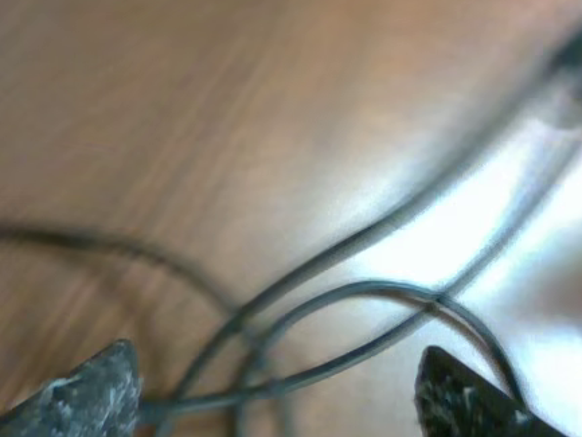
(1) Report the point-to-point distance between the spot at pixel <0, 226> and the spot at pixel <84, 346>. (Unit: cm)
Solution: I get 6.2cm.
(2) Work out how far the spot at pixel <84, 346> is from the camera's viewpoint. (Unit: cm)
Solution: 17.3cm from the camera.
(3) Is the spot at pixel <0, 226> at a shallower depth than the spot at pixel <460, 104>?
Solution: Yes
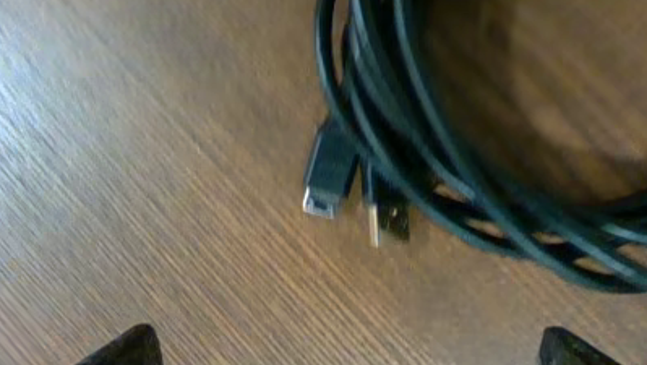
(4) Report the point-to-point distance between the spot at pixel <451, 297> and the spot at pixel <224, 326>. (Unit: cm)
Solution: I get 7.6cm.
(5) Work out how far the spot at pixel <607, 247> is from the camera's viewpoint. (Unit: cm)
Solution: 14.2cm from the camera.
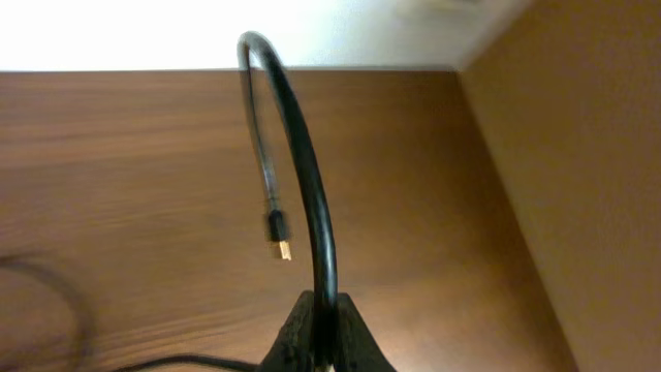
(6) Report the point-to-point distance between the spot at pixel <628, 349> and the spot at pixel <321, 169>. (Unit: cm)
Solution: I get 57.2cm.
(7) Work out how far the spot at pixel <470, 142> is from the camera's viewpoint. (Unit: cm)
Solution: 72.3cm from the camera.
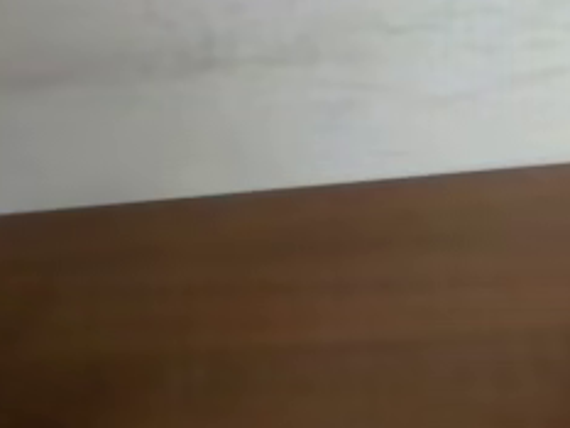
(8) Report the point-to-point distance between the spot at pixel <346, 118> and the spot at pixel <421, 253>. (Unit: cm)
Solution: I get 11.4cm.
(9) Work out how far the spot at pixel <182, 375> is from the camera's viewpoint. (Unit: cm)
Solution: 54.3cm from the camera.
